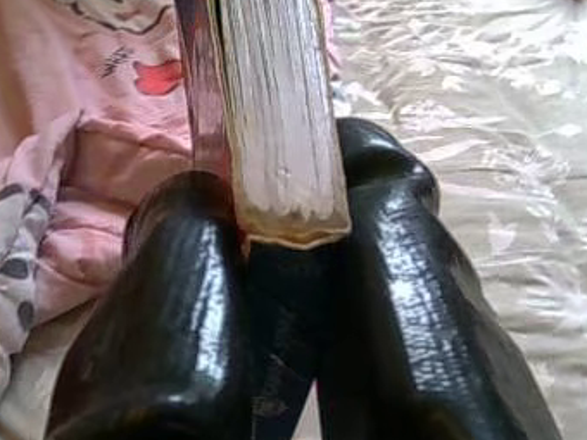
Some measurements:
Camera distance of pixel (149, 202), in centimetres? 7.4 centimetres
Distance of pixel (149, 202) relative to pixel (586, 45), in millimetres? 920 millimetres
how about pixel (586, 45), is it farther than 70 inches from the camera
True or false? False
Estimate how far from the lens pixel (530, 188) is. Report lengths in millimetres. 683 millimetres
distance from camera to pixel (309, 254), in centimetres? 6.9 centimetres
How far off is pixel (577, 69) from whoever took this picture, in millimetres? 849 millimetres
